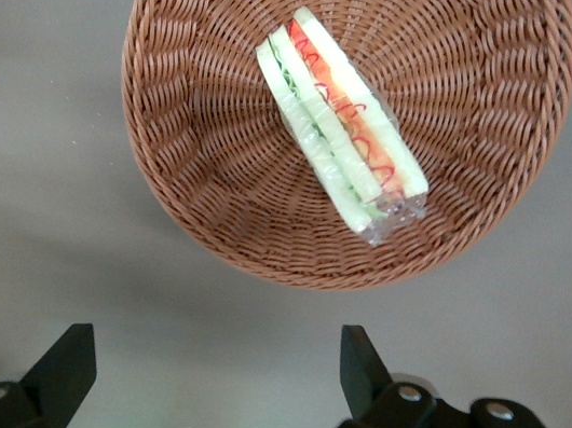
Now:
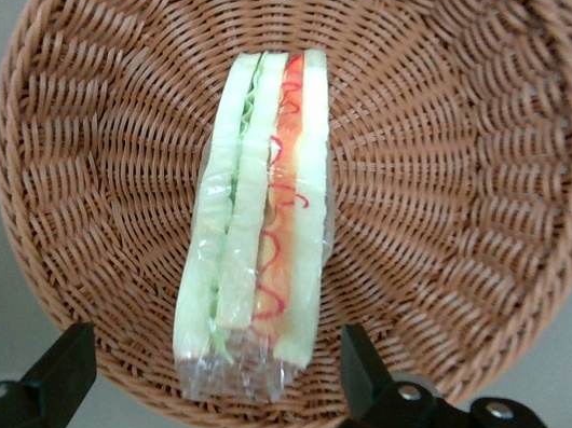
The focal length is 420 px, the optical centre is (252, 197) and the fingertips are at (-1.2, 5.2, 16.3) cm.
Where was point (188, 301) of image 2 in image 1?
[341, 202]
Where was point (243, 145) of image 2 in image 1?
[303, 102]
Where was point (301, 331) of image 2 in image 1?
[412, 174]
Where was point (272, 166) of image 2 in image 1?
[329, 101]
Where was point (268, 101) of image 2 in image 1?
[296, 65]
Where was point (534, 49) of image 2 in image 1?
out of view
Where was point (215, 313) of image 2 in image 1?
[360, 198]
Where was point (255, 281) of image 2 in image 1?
[368, 167]
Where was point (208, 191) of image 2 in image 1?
[306, 141]
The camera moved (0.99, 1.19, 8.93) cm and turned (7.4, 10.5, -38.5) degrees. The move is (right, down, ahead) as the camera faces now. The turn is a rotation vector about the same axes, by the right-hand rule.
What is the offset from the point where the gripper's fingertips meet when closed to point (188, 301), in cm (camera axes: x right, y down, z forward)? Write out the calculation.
Match in image 1: (341, 202)
Lens distortion: small
Corrected for the turn = (341, 202) rotated by (-7.4, -10.5, 38.5) degrees = (229, 282)
Shift in x = 229 - 188 = 41 px
Pixels from centre = 229 - 252 = -23 px
Depth = (focal length * move right - pixels from centre * move ahead) / shift = (420 * 0.99 - (-23) * 8.93) / 41 = (415.8 - (-205.39)) / 41 = 621.19 / 41 = 15.2 cm
Right of the camera = (x - centre x) * depth / focal length = (188 - 252) * 15.2 / 420 = -2.3 cm
Down from the camera = (y - centre y) * depth / focal length = (301 - 197) * 15.2 / 420 = 3.8 cm
Offset = (right, down, depth) - fingertips = (-2.3, 3.8, 15.2) - (-1.2, 5.2, 16.3) = (-1.1, -1.4, -1.1) cm
Would closing now pinch that exact spot? maybe
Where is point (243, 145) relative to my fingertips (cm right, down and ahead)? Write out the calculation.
Match in image 1: (303, 102)
Lens distortion: small
Corrected for the turn = (303, 102) rotated by (-7.4, -10.5, 38.5) degrees = (260, 181)
Shift in y = 181 - 145 = 36 px
Pixels from centre = 181 - 197 = -16 px
Depth = (focal length * move down - pixels from centre * move ahead) / shift = (420 * 1.19 - (-16) * 8.93) / 36 = (499.8 - (-142.88)) / 36 = 642.68 / 36 = 17.9 cm
Right of the camera = (x - centre x) * depth / focal length = (243 - 252) * 17.9 / 420 = -0.4 cm
Down from the camera = (y - centre y) * depth / focal length = (145 - 197) * 17.9 / 420 = -2.2 cm
Offset = (right, down, depth) - fingertips = (-0.4, -2.2, 17.9) - (-1.2, 5.2, 16.3) = (0.8, -7.4, 1.6) cm
Would closing now pinch that exact spot? no
